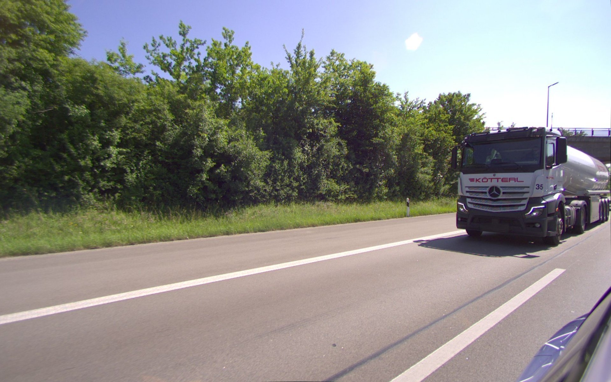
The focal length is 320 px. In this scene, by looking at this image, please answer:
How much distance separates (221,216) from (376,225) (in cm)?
650

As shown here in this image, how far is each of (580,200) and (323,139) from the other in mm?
11968

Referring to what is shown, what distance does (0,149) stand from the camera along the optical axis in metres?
10.00

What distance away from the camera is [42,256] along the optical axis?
23.4ft

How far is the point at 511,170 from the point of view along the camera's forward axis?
8.68 m

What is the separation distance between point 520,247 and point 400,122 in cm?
1872

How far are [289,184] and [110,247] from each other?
10485 mm

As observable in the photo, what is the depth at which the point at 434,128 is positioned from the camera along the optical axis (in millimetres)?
27380

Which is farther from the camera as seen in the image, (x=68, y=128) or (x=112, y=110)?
(x=112, y=110)

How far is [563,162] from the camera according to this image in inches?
361

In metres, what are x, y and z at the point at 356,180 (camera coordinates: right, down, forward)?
(3.78, -0.49, 21.55)

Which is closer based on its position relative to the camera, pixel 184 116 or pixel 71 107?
pixel 71 107

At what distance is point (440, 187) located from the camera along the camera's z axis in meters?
27.5

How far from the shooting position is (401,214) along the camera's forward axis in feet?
57.3

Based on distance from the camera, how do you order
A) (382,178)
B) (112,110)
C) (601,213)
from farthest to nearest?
(382,178), (601,213), (112,110)

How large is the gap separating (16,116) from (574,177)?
18919 mm

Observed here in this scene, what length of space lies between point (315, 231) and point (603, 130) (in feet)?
159

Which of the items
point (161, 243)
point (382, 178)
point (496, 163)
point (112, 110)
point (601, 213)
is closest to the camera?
point (161, 243)

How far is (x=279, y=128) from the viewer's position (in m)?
17.5

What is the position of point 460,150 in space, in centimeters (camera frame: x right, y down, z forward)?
(517, -117, 1029)

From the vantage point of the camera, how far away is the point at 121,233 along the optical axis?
33.3ft

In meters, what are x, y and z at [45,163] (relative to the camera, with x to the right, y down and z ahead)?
(-8.61, -0.78, 10.62)
